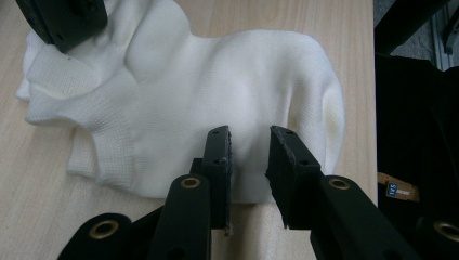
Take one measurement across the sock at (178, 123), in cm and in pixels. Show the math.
True span ≈ 8.5 cm
Edge pixels: (165, 197), (194, 36)
Span in pixels = sqrt((194 - 165)^2 + (197 - 36)^2) = 164 px
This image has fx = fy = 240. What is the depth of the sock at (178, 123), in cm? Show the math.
Distance = focal length * true span / span in pixels = 240 * 8.5 / 164 = 12.4 cm
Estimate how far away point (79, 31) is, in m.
0.10
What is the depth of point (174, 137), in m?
0.11
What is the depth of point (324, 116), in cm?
10.7
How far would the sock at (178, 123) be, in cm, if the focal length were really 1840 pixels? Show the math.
Distance = focal length * true span / span in pixels = 1840 * 8.5 / 164 = 95.4 cm
